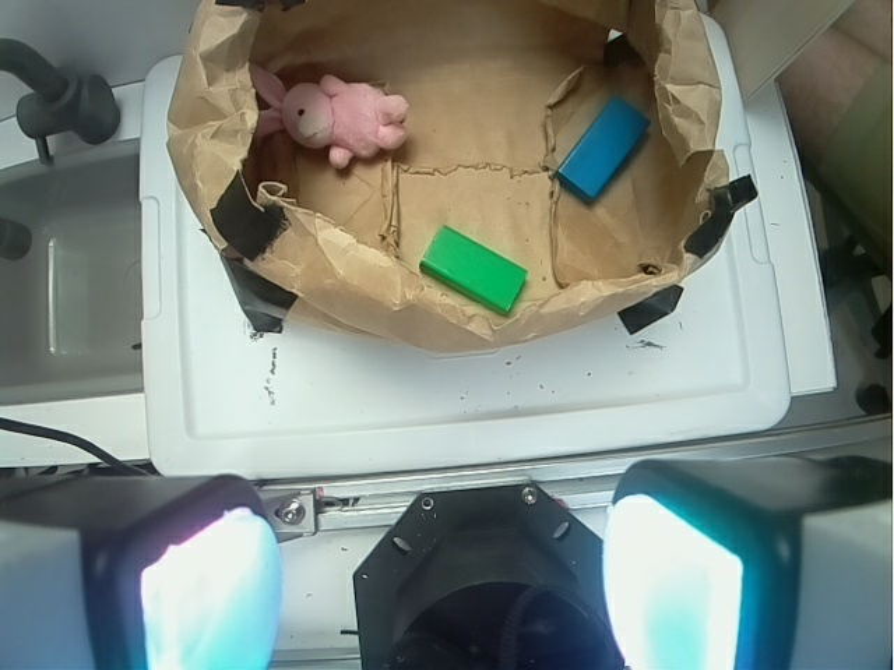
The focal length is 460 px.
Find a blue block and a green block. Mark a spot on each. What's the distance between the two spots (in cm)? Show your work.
Blue block: at (604, 150), depth ≈ 28.0 cm
Green block: at (475, 270), depth ≈ 28.1 cm
Difference across the image ≈ 11.0 cm
Depth difference = 28.1 - 28.0 = 0.1 cm
Straight-line distance = √(difference across the image² + depth difference²) = √(11.0² + 0.1²) = 11.0 cm
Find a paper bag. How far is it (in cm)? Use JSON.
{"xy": [211, 141], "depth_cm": 18.9}
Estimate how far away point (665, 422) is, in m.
0.285
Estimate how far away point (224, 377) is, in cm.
29.3
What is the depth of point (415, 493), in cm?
28.6
